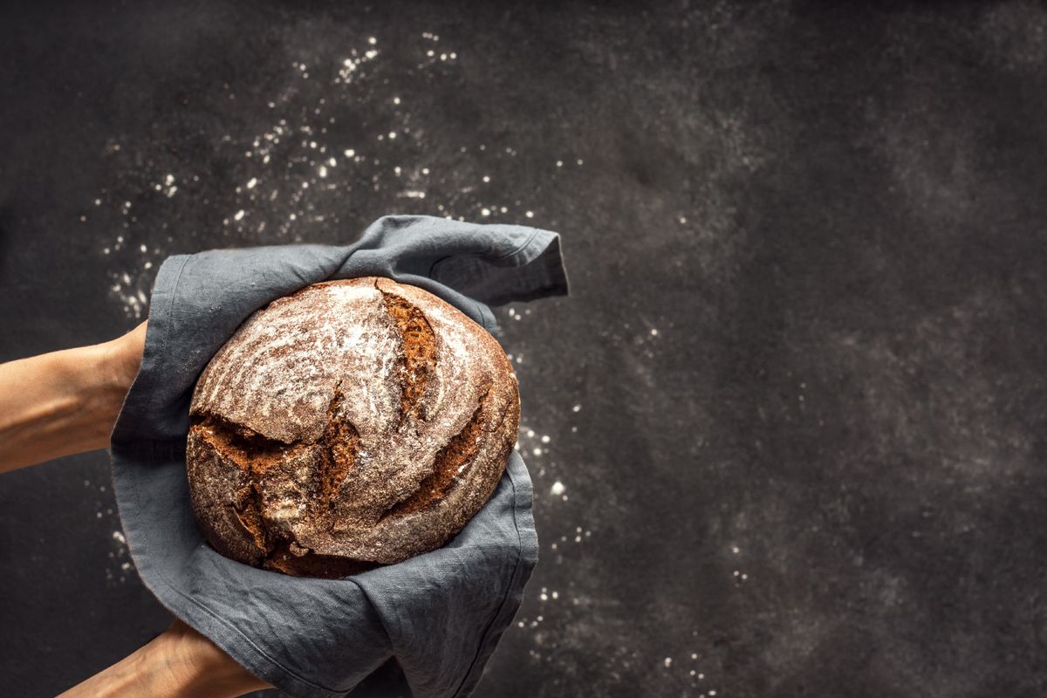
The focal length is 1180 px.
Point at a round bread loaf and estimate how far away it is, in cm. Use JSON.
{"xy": [349, 430], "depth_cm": 75.8}
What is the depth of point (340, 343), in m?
0.769
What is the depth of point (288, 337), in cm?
77.9
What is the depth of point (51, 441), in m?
0.876
